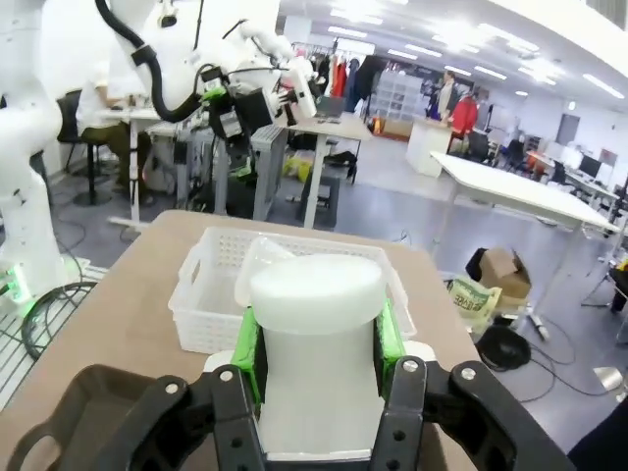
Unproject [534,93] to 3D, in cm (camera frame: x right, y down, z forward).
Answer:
(412.9, -283.7, 536.9)

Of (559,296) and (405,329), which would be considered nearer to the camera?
(405,329)

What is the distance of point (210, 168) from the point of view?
228.4 cm

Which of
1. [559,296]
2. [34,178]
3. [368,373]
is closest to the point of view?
[368,373]

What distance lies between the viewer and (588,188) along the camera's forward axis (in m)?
4.39

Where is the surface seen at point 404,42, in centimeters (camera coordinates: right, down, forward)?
(158.0, -353.0, 539.7)

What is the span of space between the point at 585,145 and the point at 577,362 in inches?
218.79

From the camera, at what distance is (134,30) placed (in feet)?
1.55

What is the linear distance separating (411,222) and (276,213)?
1.30 m

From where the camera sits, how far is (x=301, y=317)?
117 mm

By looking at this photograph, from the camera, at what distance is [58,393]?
299 millimetres

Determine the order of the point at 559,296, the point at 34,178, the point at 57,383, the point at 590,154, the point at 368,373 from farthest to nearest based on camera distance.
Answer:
the point at 590,154 > the point at 559,296 > the point at 34,178 > the point at 57,383 > the point at 368,373

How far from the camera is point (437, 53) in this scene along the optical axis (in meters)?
5.40

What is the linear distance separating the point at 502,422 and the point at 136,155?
2.43 m

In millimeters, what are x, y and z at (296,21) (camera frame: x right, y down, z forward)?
(-304, -3898, 5361)

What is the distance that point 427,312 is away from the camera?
0.56 metres

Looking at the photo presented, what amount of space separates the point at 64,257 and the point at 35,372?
0.49m

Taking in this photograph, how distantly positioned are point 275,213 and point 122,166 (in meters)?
1.30

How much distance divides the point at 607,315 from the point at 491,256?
64.86 inches

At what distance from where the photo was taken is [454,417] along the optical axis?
0.09 m

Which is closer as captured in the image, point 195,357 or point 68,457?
point 68,457

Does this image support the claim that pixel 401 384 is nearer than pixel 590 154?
Yes

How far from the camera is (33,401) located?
0.908 ft
